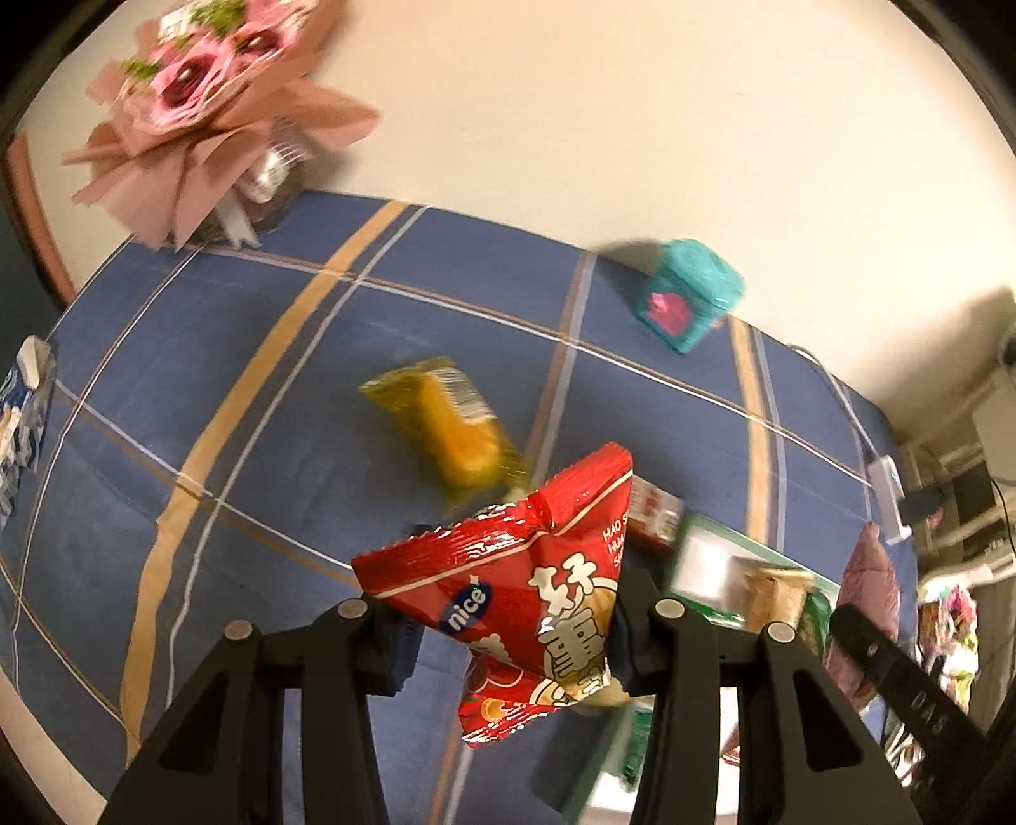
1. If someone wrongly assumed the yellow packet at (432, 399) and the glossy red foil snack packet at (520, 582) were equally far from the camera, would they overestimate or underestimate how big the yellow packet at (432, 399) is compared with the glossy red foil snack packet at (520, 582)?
underestimate
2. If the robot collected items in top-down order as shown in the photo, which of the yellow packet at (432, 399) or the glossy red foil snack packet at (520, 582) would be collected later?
the glossy red foil snack packet
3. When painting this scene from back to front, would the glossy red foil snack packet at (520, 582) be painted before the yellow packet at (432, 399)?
no
